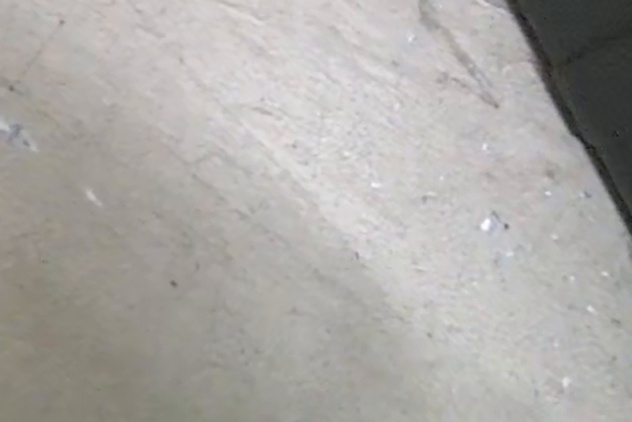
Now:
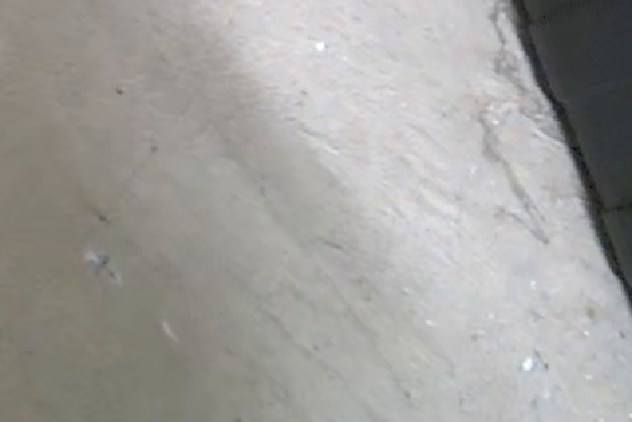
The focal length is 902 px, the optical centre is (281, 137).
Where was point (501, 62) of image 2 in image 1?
out of view
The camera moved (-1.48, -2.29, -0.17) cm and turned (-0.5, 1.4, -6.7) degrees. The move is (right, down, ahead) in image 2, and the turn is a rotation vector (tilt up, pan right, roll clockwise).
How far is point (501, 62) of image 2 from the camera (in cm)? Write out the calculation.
In image 1: out of view, so can't triangulate
Estimated depth ~ 18.9 cm
